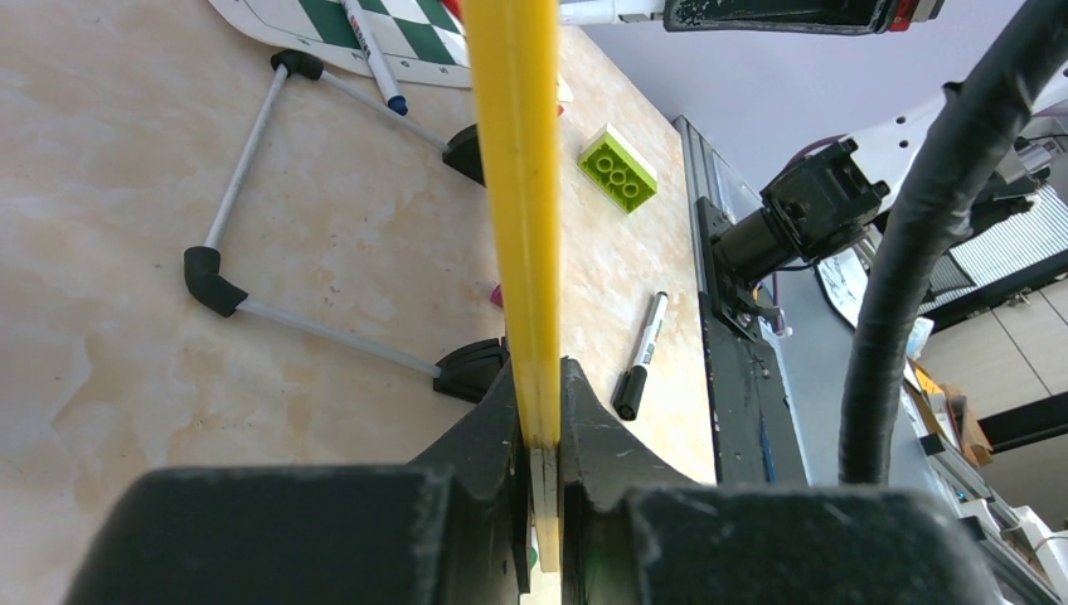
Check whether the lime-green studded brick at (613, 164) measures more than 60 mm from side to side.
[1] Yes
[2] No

2

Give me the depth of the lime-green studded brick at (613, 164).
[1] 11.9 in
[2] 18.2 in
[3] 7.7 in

2

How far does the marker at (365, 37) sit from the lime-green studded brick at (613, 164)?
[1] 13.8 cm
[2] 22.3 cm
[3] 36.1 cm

2

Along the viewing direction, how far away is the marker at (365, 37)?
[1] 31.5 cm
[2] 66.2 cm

1

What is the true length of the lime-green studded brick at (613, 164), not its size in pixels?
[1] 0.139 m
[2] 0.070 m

2

